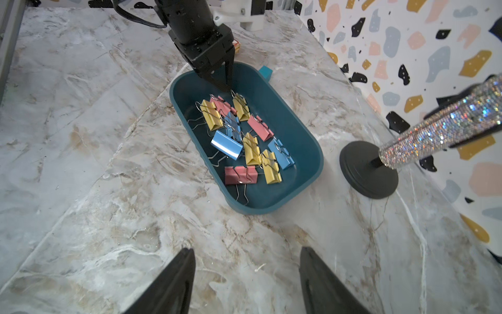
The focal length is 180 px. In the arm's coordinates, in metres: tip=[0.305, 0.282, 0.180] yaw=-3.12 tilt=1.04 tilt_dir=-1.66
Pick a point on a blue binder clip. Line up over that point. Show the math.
Blue binder clip: at (232, 125)
Spot straight below the gripper: (225, 267)
Error right in the image: about -0.004 m
Error up in the image: about 0.206 m
Image right, in the arm's axes = (cos(yaw), sin(yaw)) = (cos(-3.12), sin(-3.12)) = (-1.000, -0.022)
Image up, in the arm's axes = (-sin(yaw), cos(yaw)) = (0.022, -1.000)
Move = error right * image right + error up * image up = -0.004 * (-1.000, -0.022) + 0.206 * (0.022, -1.000) = (0.009, -0.206) m
New position = tip + move = (0.305, 0.282) + (0.009, -0.206) = (0.314, 0.076) m
Length of the move = sqrt(0.009^2 + (-0.206)^2) = 0.206 m
Lined up to begin with (within 0.02 m)? 0.206 >= 0.02, so no
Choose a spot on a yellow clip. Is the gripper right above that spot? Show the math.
Yellow clip: at (271, 166)
Spot straight below the gripper: (225, 267)
Error right in the image: about 0.062 m
Error up in the image: about 0.132 m
Image right, in the arm's axes = (cos(yaw), sin(yaw)) = (cos(-3.12), sin(-3.12)) = (-1.000, -0.022)
Image up, in the arm's axes = (-sin(yaw), cos(yaw)) = (0.022, -1.000)
Move = error right * image right + error up * image up = 0.062 * (-1.000, -0.022) + 0.132 * (0.022, -1.000) = (-0.059, -0.133) m
New position = tip + move = (0.305, 0.282) + (-0.059, -0.133) = (0.246, 0.149) m
Length of the move = sqrt((-0.059)^2 + (-0.133)^2) = 0.145 m
Lined up (within 0.02 m)? 0.145 >= 0.02, so no
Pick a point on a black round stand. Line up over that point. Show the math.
Black round stand: at (372, 178)
Spot straight below the gripper: (225, 267)
Error right in the image: about 0.255 m
Error up in the image: about 0.133 m
Image right, in the arm's axes = (cos(yaw), sin(yaw)) = (cos(-3.12), sin(-3.12)) = (-1.000, -0.022)
Image up, in the arm's axes = (-sin(yaw), cos(yaw)) = (0.022, -1.000)
Move = error right * image right + error up * image up = 0.255 * (-1.000, -0.022) + 0.133 * (0.022, -1.000) = (-0.252, -0.139) m
New position = tip + move = (0.305, 0.282) + (-0.252, -0.139) = (0.053, 0.143) m
Length of the move = sqrt((-0.252)^2 + (-0.139)^2) = 0.288 m
Lined up to begin with (within 0.02 m)? 0.288 >= 0.02, so no
